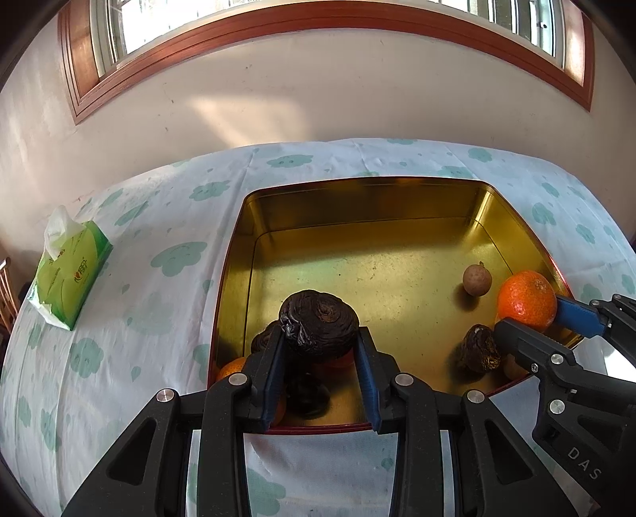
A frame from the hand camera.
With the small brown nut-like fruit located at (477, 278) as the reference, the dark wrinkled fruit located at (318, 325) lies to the left in the picture.
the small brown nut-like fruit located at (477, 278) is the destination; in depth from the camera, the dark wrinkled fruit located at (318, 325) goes farther
